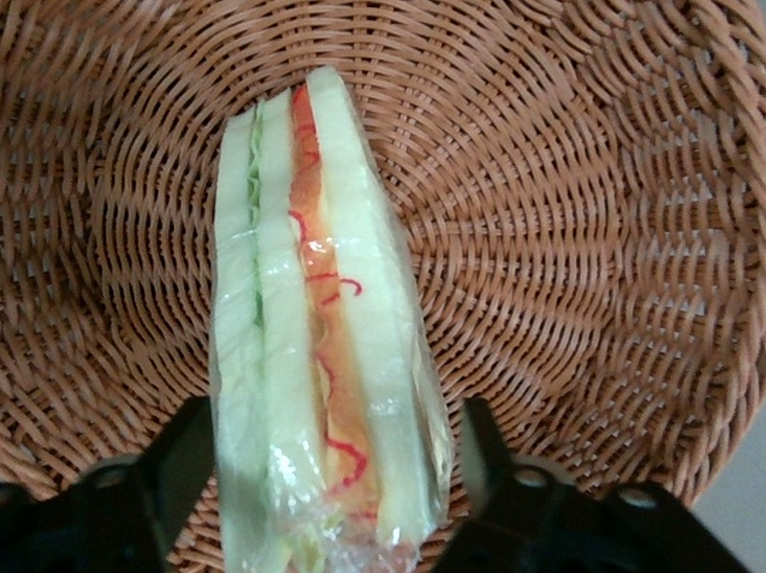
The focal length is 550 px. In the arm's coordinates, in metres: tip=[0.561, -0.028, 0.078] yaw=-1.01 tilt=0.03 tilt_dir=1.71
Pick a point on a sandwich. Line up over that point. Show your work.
Sandwich: pixel (327, 347)
Spot straight below the gripper: (341, 416)
Gap right in the image ≈ 0.000 m
Gap up in the image ≈ 0.030 m
Image right, in the arm's axes = (cos(yaw), sin(yaw)) = (cos(-1.01), sin(-1.01)) = (0.532, -0.847)
Image up, in the arm's axes = (-sin(yaw), cos(yaw)) = (0.847, 0.532)
Move = gap right × image right + gap up × image up = 0.000 × (0.532, -0.847) + 0.030 × (0.847, 0.532) = (0.025, 0.016) m
New position = tip + move = (0.561, -0.028) + (0.025, 0.016) = (0.586, -0.012) m
Length of the move = √(0.025² + 0.016²) = 0.030 m
Lined up before the move (within 0.02 m)? 0.030 ≥ 0.02, so no
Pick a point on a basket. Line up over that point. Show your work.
Basket: pixel (605, 177)
Spot straight below the gripper: (341, 416)
Gap right in the image ≈ 0.097 m
Gap up in the image ≈ 0.066 m
Image right, in the arm's axes = (cos(yaw), sin(yaw)) = (cos(-1.01), sin(-1.01)) = (0.532, -0.847)
Image up, in the arm's axes = (-sin(yaw), cos(yaw)) = (0.847, 0.532)
Move = gap right × image right + gap up × image up = 0.097 × (0.532, -0.847) + 0.066 × (0.847, 0.532) = (0.108, -0.047) m
New position = tip + move = (0.561, -0.028) + (0.108, -0.047) = (0.669, -0.075) m
Length of the move = √(0.108² + (-0.047)²) = 0.118 m
Lined up before the move (within 0.02 m)? 0.118 ≥ 0.02, so no
